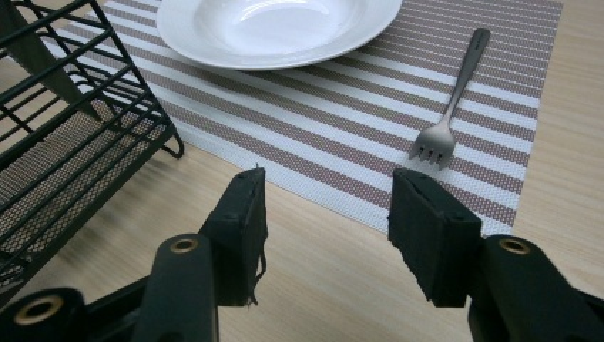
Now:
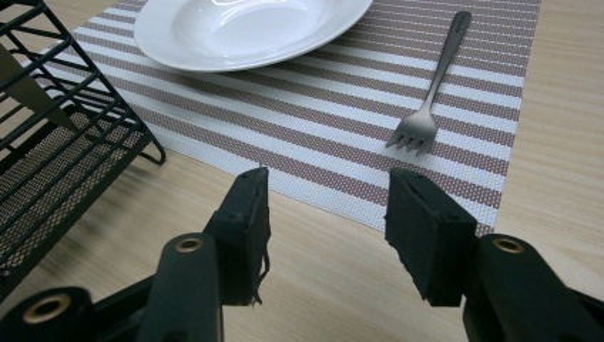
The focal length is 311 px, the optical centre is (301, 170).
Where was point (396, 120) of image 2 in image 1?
[415, 131]
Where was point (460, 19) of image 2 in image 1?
[479, 36]
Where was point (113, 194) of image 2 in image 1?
[130, 185]
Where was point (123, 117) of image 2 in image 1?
[150, 110]
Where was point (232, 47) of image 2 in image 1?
[253, 45]
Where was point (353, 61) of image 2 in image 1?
[376, 70]
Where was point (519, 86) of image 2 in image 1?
[534, 107]
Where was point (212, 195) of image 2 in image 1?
hidden
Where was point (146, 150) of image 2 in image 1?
[167, 143]
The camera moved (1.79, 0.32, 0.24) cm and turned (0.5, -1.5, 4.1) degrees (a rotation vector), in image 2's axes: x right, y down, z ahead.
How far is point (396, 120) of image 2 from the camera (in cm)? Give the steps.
Same point in image 1: (415, 131)
Lens distortion: small
With the camera's turn undone = (415, 131) rotated by (-0.5, 1.5, -4.1) degrees = (421, 125)
Parallax in x = 421 - 396 = 25 px
Pixels from centre = 421 - 301 = 120 px
Depth = (focal length * move right - pixels from centre * move ahead) / parallax = (311 * 1.79 - 120 * 0.24) / 25 = (556.69 - 28.8) / 25 = 527.89 / 25 = 21.1 cm
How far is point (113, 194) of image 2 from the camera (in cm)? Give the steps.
Same point in image 1: (130, 185)
Lens distortion: small
With the camera's turn undone = (130, 185) rotated by (-0.5, 1.5, -4.1) degrees = (142, 199)
Parallax in x = 142 - 113 = 29 px
Pixels from centre = 142 - 301 = -159 px
Depth = (focal length * move right - pixels from centre * move ahead) / parallax = (311 * 1.79 - (-159) * 0.24) / 29 = (556.69 - (-38.16)) / 29 = 594.85 / 29 = 20.5 cm
